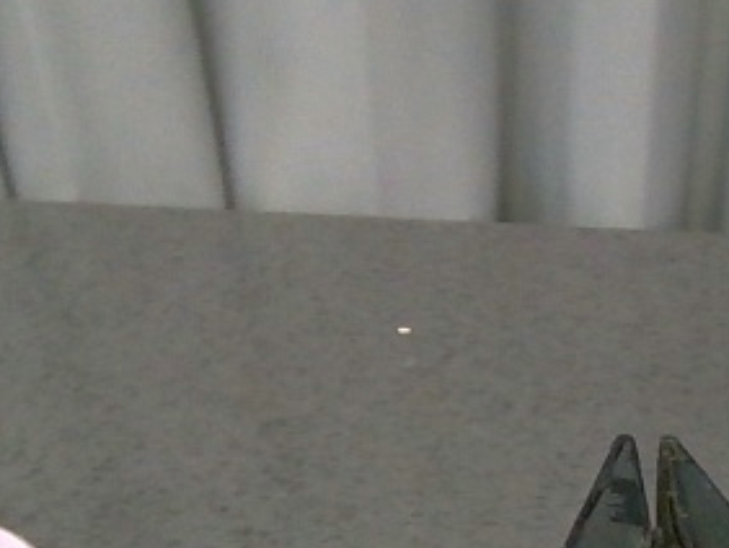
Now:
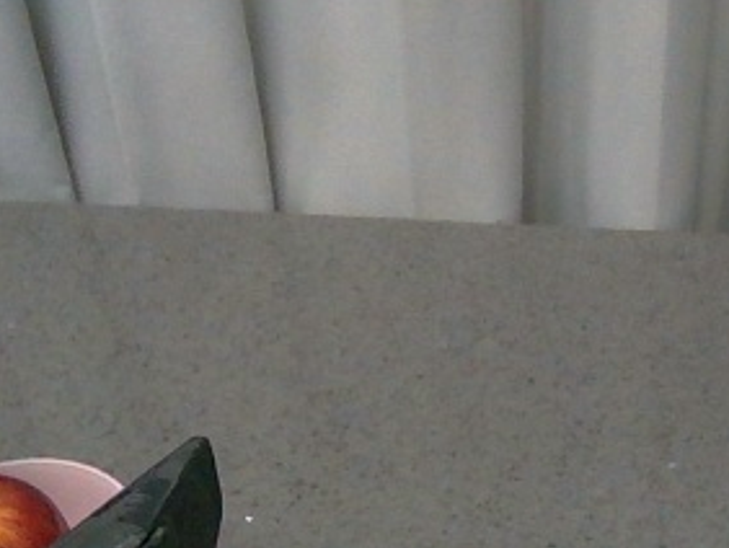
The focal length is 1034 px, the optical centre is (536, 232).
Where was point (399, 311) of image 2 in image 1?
[362, 325]
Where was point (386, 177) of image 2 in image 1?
[349, 172]
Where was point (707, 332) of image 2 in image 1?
[700, 347]
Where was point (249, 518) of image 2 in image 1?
out of view
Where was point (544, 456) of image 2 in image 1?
[521, 496]
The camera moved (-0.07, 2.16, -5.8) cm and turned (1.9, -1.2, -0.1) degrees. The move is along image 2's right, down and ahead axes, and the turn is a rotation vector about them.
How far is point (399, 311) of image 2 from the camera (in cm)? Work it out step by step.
In image 1: (362, 325)
Lens distortion: small
Without the rotation = (362, 325) rotated by (-1.9, 1.2, 0.1) degrees = (383, 359)
Shift in y = 359 − 311 = 48 px
Pixels from centre = 359 − 232 = 127 px
Depth = (focal length × move down − pixels from centre × move ahead) ÷ shift = (1034 × 2.16 − 127 × (-5.8)) ÷ 48 = (2233.44 − (-736.6)) ÷ 48 = 2970.04 ÷ 48 = 61.9 cm
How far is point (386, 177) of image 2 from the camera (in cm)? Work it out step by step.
In image 1: (349, 172)
Lens distortion: small
Without the rotation = (349, 172) rotated by (-1.9, 1.2, 0.1) degrees = (372, 206)
Shift in y = 206 − 177 = 29 px
Pixels from centre = 206 − 232 = -26 px
Depth = (focal length × move down − pixels from centre × move ahead) ÷ shift = (1034 × 2.16 − (-26) × (-5.8)) ÷ 29 = (2233.44 − 150.8) ÷ 29 = 2082.64 ÷ 29 = 71.8 cm
